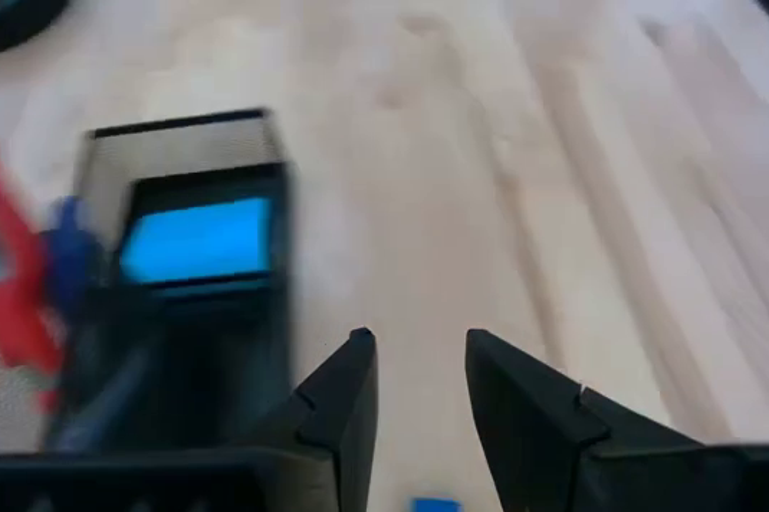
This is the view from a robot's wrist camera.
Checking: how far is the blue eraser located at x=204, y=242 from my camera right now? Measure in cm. 27.5 cm.
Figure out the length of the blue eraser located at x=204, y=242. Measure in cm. 8.6 cm.
